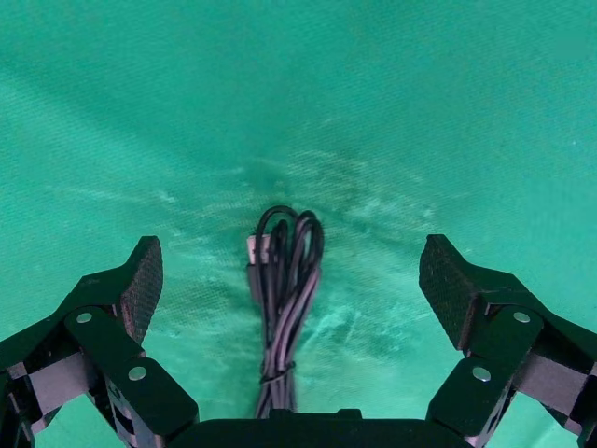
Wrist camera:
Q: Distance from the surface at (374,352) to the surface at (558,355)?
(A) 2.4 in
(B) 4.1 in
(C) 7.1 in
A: (B) 4.1 in
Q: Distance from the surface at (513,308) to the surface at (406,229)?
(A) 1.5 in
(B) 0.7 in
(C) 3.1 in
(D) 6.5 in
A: (C) 3.1 in
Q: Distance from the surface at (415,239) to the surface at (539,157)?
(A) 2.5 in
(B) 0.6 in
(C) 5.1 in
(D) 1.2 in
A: (A) 2.5 in
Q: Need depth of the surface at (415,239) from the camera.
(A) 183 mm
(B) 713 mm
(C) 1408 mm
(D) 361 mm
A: (A) 183 mm
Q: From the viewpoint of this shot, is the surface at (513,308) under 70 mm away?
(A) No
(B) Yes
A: (A) No
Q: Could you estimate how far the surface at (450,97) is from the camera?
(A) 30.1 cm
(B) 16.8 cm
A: (B) 16.8 cm
